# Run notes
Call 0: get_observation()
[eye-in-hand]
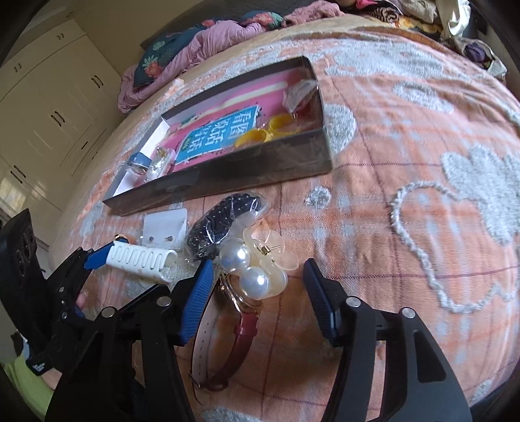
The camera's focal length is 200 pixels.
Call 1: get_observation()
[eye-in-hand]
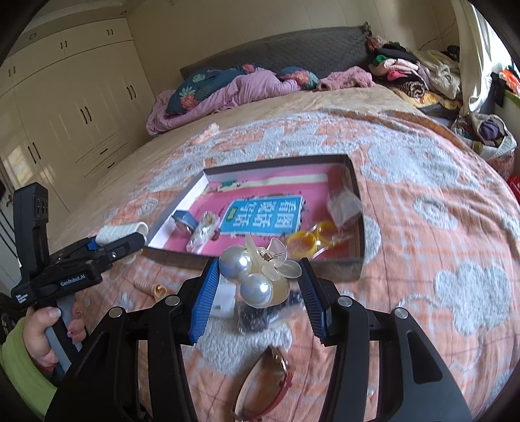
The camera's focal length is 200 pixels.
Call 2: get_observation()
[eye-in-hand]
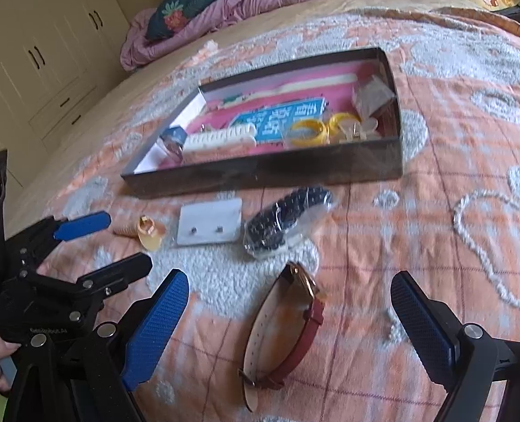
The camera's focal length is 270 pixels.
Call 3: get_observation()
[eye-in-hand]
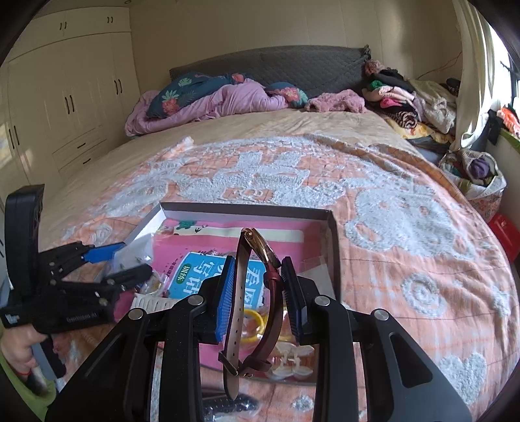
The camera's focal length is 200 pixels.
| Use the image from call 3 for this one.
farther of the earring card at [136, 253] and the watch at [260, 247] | the earring card |
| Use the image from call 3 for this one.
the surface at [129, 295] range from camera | 22.1 centimetres |
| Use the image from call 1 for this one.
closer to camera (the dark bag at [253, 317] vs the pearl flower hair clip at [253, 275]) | the pearl flower hair clip |
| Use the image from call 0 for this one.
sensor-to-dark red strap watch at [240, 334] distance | 10.0 centimetres |
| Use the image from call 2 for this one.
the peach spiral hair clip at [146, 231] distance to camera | 25.7 centimetres |
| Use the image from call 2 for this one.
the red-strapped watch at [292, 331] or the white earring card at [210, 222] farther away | the white earring card |
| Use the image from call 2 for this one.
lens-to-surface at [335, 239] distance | 19.0 centimetres |
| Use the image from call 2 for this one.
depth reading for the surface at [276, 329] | 16.5 centimetres |
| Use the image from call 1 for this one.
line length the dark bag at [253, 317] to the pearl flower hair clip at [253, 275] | 9.3 centimetres |
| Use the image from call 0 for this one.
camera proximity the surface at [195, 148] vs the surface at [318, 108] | the surface at [318, 108] |
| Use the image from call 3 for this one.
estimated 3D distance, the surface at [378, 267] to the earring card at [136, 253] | 28.9 centimetres |
